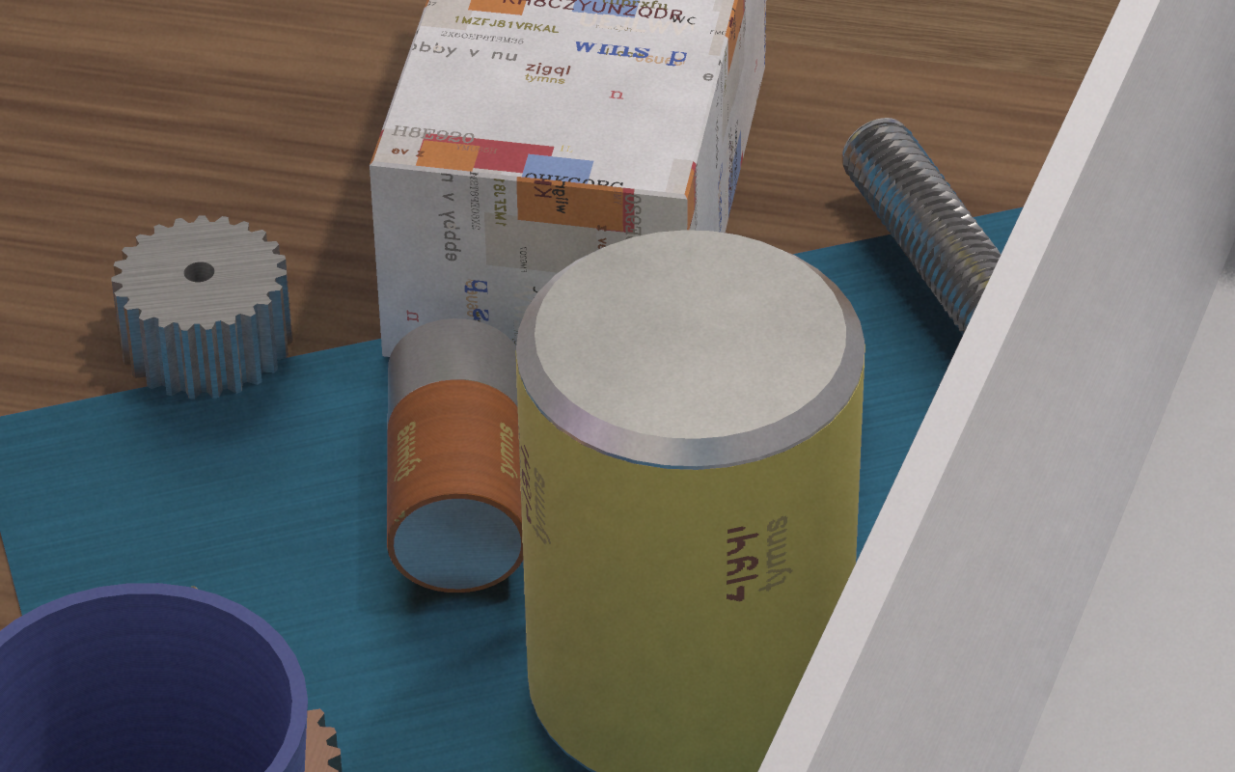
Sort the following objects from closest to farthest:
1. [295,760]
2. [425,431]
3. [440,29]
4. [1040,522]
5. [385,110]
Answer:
1. [295,760]
2. [1040,522]
3. [425,431]
4. [440,29]
5. [385,110]

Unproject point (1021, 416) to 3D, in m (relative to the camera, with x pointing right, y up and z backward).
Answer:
(0.080, -0.006, -0.787)

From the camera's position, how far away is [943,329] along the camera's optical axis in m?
1.006

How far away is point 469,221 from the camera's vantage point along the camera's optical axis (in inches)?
37.97

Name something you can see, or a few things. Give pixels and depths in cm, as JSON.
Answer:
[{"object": "battery", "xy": [453, 456], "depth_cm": 92.6}, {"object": "box", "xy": [553, 144], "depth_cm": 96.2}]

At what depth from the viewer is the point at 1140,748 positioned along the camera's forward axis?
898 mm

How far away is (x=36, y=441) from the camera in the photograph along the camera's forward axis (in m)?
0.980

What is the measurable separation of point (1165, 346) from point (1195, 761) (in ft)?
0.362

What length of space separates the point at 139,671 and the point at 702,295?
0.147m

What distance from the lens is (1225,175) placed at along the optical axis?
38.66 inches

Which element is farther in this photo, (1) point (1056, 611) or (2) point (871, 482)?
(2) point (871, 482)

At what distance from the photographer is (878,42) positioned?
227.1cm

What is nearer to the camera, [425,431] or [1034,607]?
[1034,607]

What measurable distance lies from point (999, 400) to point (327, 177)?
0.335m

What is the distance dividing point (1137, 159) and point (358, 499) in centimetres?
22.2

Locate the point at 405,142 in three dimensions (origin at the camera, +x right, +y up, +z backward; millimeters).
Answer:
(-51, 59, -963)

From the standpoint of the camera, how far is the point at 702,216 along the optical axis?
98.2 cm

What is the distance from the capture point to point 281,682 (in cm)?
77.6
